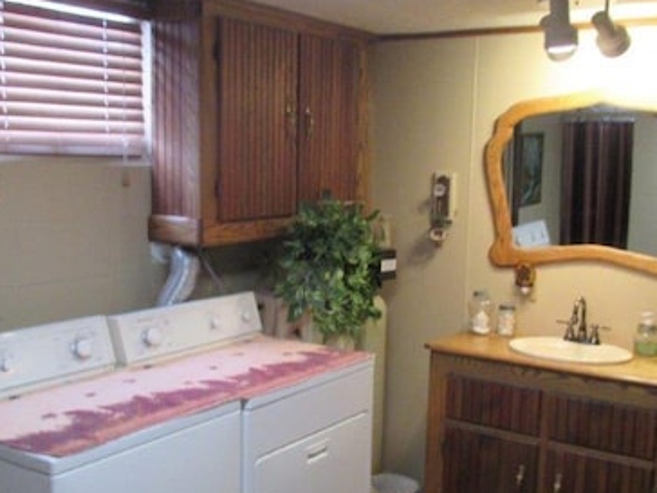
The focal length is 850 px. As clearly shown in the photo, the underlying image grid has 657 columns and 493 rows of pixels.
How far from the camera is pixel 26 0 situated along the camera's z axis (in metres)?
2.73

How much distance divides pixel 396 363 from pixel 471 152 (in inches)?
42.1

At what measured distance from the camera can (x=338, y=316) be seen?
336 cm

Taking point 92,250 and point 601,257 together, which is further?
point 601,257

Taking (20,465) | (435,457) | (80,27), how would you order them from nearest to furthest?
1. (20,465)
2. (80,27)
3. (435,457)

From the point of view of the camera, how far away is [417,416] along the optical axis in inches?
160

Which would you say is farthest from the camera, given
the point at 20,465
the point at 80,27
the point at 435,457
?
the point at 435,457

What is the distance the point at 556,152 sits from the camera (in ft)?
11.9

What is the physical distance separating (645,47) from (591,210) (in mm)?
666

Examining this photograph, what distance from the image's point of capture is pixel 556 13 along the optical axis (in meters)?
2.96

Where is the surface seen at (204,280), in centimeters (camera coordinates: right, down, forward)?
(-49, 14, 339)

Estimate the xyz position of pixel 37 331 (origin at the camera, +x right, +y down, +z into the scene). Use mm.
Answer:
(-892, 260, 2580)

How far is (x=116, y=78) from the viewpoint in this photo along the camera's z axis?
3062 mm

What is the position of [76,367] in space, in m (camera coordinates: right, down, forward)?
(-0.80, 0.38, 2.66)

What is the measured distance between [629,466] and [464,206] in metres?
1.34

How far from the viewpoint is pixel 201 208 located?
303 centimetres

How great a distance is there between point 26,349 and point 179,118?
1.00m

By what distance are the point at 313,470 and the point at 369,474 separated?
0.40 metres

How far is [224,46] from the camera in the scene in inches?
120

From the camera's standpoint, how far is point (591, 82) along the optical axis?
3523mm

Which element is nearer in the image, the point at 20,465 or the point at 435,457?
the point at 20,465

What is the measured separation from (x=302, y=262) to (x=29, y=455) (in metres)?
1.55
